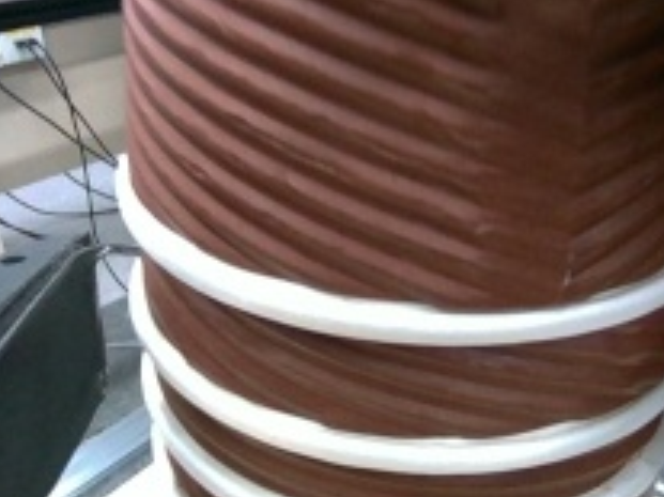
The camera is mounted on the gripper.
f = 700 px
How far is point (x=405, y=379) from where the picture was taken? Write numbers in words. -> seven centimetres
What distance separates point (x=405, y=447) from point (x=562, y=331)? Write numbers in words. -> two centimetres
Tell me the distance between point (x=623, y=149) and point (x=392, y=335). Write numbers in words. -> three centimetres
Give the depth of point (x=360, y=472) relative to the camera. Write numbers in words. -> seven centimetres
How far away does point (x=392, y=335) sit from the point where this was shot? Write numbers in words. -> six centimetres
Quick one: depth of point (x=623, y=149)? Write numbers in words. -> seven centimetres
Need depth of point (x=405, y=447) from the camera. Write numbers in words. -> seven centimetres
What distance is point (x=562, y=331) from the camera at? Write numbers in words. -> six centimetres
